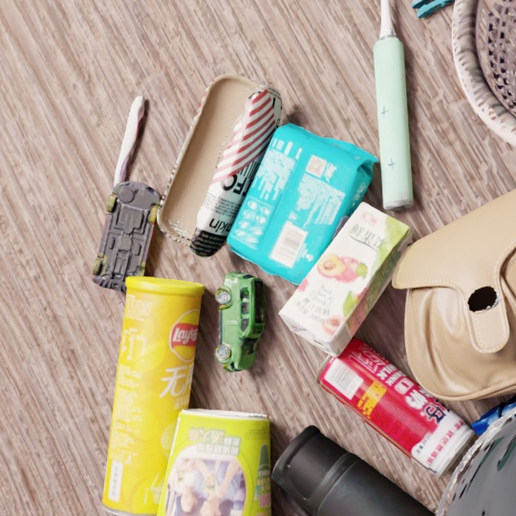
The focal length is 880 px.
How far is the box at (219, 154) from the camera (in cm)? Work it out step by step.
Opposite edges: (254, 82), (180, 242)
Actual span ≈ 15.8 cm
Span in pixels = sqrt((254 - 180)^2 + (242 - 82)^2) = 176 px
Distance from the camera = focal length * actual span / span in pixels = 880 * 15.8 / 176 = 79.0 cm
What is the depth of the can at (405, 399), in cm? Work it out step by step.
Opposite edges: (330, 358), (457, 457)
Actual span ≈ 13.6 cm
Span in pixels = sqrt((457 - 330)^2 + (457 - 358)^2) = 161 px
Distance from the camera = focal length * actual span / span in pixels = 880 * 13.6 / 161 = 74.3 cm
